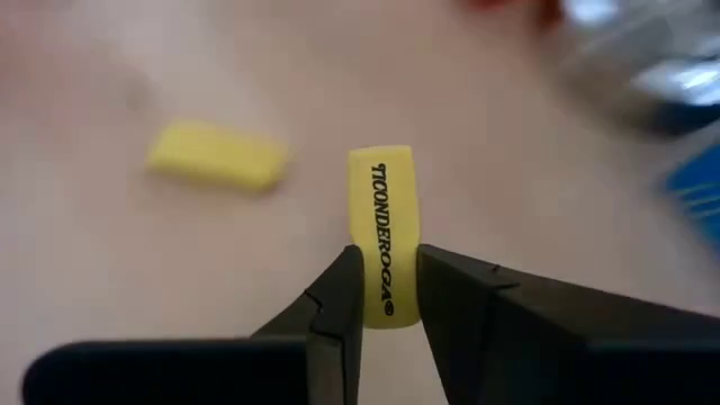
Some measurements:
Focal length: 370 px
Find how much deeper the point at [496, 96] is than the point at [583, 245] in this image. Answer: That's about 30 millimeters.
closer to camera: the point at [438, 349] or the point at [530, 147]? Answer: Going with the point at [438, 349].
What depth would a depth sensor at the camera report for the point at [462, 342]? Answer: Roughly 68 millimeters.
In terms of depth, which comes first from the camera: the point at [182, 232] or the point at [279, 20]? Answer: The closer one is the point at [182, 232].
